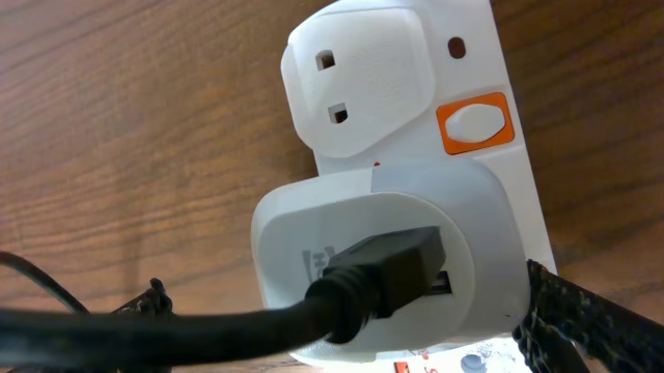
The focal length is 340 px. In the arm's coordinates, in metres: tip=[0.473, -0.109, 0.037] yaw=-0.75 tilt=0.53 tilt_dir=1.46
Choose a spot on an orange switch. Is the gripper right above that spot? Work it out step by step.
Orange switch: at (474, 122)
Where the gripper would land: (367, 267)
Offset right in the picture ≈ 0.039 m
Offset up in the picture ≈ 0.053 m
Picture right, in the arm's axes = (cos(yaw), sin(yaw)) = (cos(-0.75), sin(-0.75)) = (0.732, -0.682)
Picture up, in the arm's axes = (-sin(yaw), cos(yaw)) = (0.682, 0.732)
Move = offset right * picture right + offset up * picture up = 0.039 * (0.732, -0.682) + 0.053 * (0.682, 0.732) = (0.065, 0.012) m
Target = tip + move = (0.473, -0.109) + (0.065, 0.012) = (0.538, -0.097) m
Distance to move = sqrt(0.065^2 + 0.012^2) = 0.066 m
Lined up (within 0.02 m)? 0.066 >= 0.02, so no
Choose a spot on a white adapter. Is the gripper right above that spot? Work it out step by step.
White adapter: at (332, 220)
Where the gripper would land: (367, 267)
Offset right in the picture ≈ 0.006 m, ignoring height (the point only appears left of the landing spot because of the viewpoint)
Offset up in the picture ≈ 0.026 m
Picture right, in the arm's axes = (cos(yaw), sin(yaw)) = (cos(-0.75), sin(-0.75)) = (0.732, -0.682)
Picture up, in the arm's axes = (-sin(yaw), cos(yaw)) = (0.682, 0.732)
Move = offset right * picture right + offset up * picture up = 0.006 * (0.732, -0.682) + 0.026 * (0.682, 0.732) = (0.022, 0.015) m
Target = tip + move = (0.473, -0.109) + (0.022, 0.015) = (0.495, -0.094) m
Distance to move = sqrt(0.022^2 + 0.015^2) = 0.027 m
Lined up (within 0.02 m)? 0.027 >= 0.02, so no
